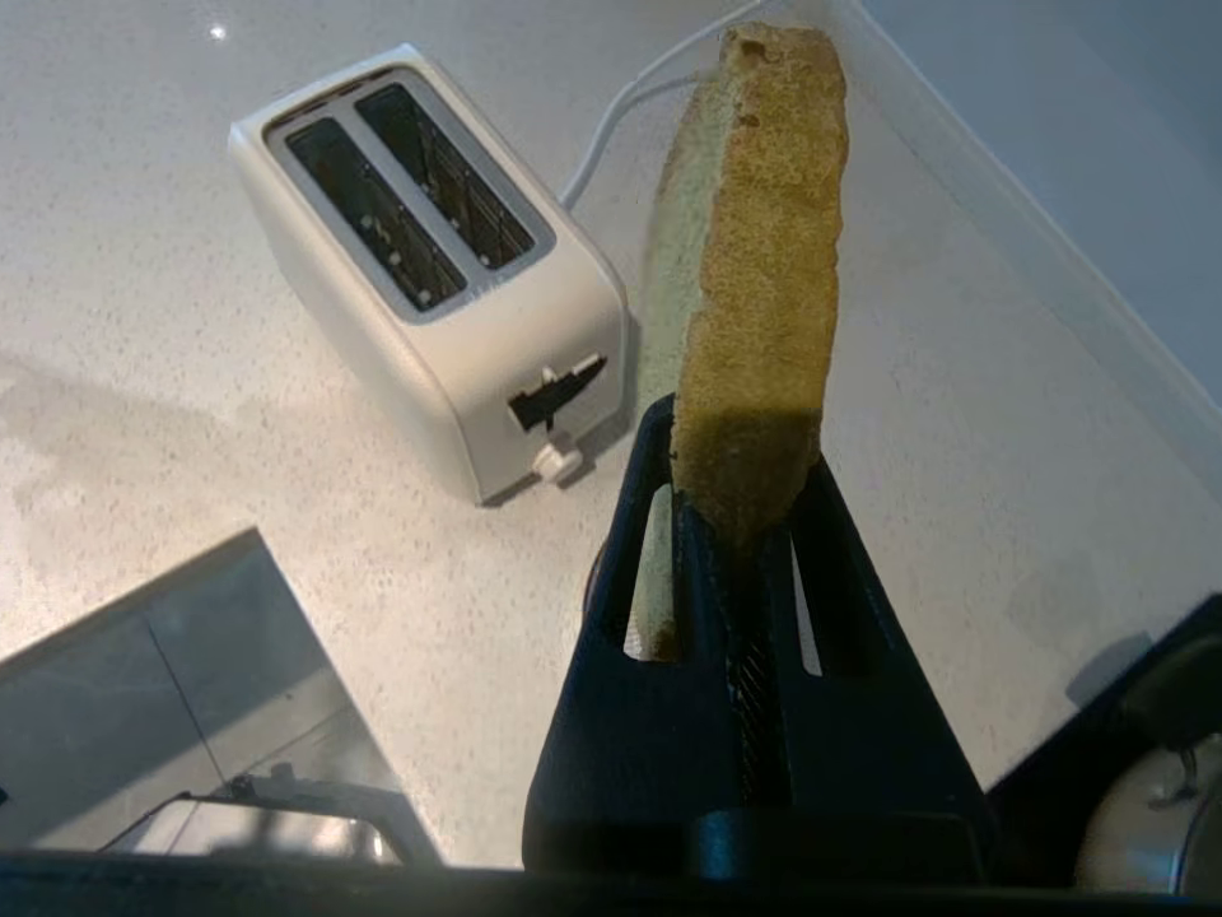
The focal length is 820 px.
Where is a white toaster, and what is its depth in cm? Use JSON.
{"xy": [453, 282], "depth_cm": 41.4}
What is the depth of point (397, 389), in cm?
42.2
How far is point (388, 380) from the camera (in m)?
0.430
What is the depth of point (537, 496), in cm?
54.9
